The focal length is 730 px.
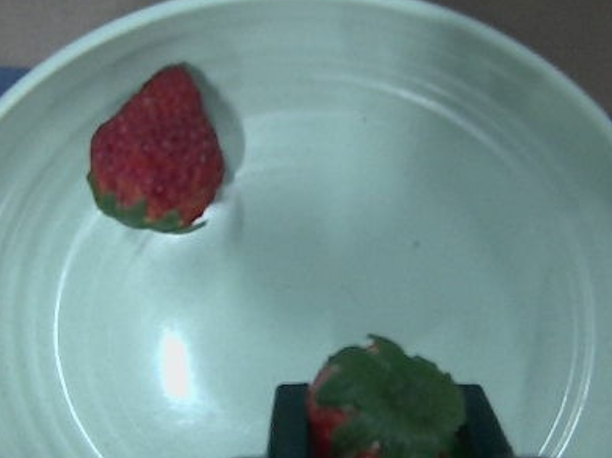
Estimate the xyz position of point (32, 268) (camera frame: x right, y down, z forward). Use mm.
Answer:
(-69, 10, 187)

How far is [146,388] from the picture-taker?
201 millimetres

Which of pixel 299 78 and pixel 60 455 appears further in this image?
pixel 60 455

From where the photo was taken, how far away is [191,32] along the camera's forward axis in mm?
166

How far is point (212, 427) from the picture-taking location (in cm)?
20.4

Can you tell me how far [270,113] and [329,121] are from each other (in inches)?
0.57

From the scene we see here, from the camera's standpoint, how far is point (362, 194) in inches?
7.33

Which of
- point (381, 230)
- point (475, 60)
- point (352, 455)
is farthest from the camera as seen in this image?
point (381, 230)

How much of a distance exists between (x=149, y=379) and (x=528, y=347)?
0.340 ft

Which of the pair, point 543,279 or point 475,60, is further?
point 543,279

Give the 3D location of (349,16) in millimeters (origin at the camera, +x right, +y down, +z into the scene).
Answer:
(10, -47, 164)

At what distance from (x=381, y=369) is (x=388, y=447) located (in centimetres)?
1.8

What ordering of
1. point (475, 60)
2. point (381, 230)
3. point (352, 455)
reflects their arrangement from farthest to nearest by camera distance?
1. point (381, 230)
2. point (475, 60)
3. point (352, 455)

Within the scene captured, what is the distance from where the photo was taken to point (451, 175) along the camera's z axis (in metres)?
0.18

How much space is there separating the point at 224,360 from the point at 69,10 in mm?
97

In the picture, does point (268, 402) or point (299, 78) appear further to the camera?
point (268, 402)

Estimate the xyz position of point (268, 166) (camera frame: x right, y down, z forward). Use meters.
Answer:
(-0.009, -0.016, 0.184)

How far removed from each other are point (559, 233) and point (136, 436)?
0.417 feet

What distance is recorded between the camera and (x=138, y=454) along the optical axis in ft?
0.68

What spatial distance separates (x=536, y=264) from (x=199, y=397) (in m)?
0.10

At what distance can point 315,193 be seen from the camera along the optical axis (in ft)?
0.61

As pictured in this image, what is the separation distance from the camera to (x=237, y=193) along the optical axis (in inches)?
7.32

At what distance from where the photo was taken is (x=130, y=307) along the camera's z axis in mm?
194
